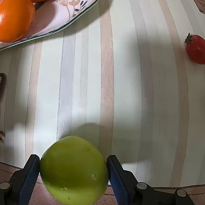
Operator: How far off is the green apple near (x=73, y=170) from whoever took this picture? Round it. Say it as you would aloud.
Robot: Three inches
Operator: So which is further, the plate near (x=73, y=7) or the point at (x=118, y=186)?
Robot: The plate near (x=73, y=7)
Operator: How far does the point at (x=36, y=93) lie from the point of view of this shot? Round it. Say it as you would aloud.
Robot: Six inches
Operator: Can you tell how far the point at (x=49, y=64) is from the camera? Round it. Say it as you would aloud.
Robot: Six inches
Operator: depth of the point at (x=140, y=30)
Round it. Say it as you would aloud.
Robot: Six inches
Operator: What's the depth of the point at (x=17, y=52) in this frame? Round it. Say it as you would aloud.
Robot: Six inches
